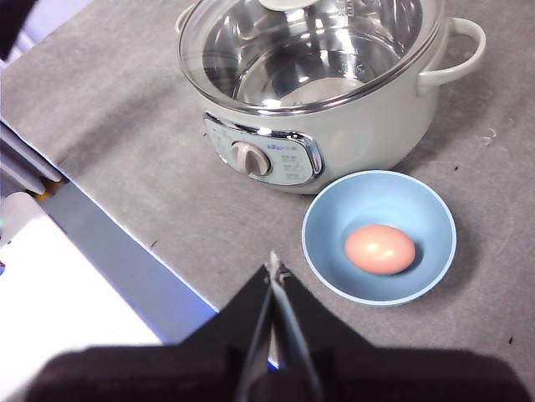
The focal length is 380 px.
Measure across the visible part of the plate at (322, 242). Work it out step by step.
Actual span ≈ 11.9 cm
Opposite edges: (302, 238), (456, 238)
Apparent span = 456 - 302 = 154 px
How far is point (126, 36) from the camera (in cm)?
66.0
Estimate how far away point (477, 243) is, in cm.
33.9
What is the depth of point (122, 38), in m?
0.66
